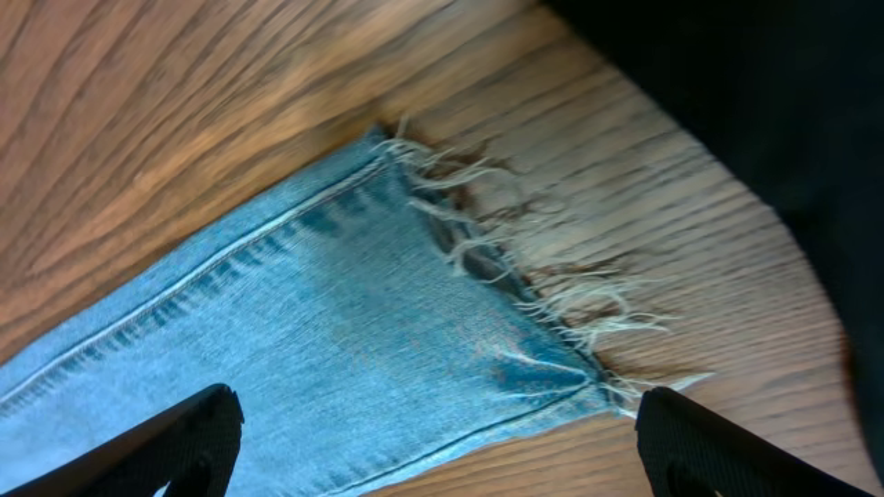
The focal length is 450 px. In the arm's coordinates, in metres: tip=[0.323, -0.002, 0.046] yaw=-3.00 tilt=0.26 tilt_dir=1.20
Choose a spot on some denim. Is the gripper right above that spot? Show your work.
Denim: at (308, 305)
Where the gripper would land: (462, 254)
Error right in the picture ≈ -0.055 m
Error up in the picture ≈ -0.031 m
Picture right, in the arm's axes = (cos(yaw), sin(yaw)) = (cos(-3.00), sin(-3.00)) = (-0.990, -0.141)
Picture up, in the arm's axes = (-sin(yaw), cos(yaw)) = (0.141, -0.990)
Move = error right × picture right + error up × picture up = -0.055 × (-0.990, -0.141) + (-0.031) × (0.141, -0.990) = (0.050, 0.038) m
New position = tip + move = (0.323, -0.002) + (0.050, 0.038) = (0.373, 0.036) m
Distance to move = √(0.050² + 0.038²) = 0.063 m
Lined up (within 0.02 m)? 0.063 ≥ 0.02, so no
